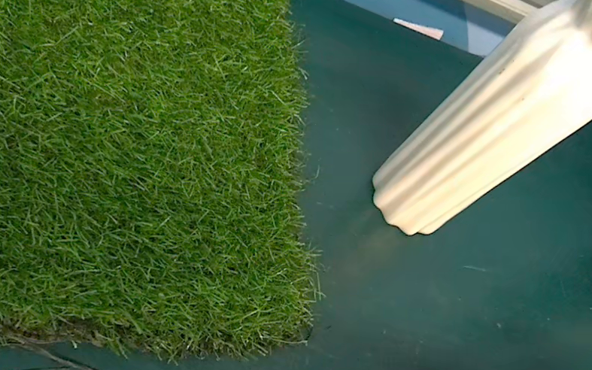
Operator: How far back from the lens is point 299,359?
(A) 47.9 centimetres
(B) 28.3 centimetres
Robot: B
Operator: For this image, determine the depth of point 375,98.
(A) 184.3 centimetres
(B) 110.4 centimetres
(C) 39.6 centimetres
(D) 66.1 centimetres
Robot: C
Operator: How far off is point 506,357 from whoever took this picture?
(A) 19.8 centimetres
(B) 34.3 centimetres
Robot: B
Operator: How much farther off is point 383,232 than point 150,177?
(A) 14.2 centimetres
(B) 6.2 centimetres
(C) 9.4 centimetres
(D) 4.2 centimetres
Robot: B
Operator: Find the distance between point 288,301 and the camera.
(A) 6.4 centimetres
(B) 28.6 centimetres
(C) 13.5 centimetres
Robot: B
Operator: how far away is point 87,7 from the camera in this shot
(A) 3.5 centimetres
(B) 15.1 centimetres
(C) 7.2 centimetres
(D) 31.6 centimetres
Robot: D
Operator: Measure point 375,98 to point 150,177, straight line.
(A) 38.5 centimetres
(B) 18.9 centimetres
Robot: B
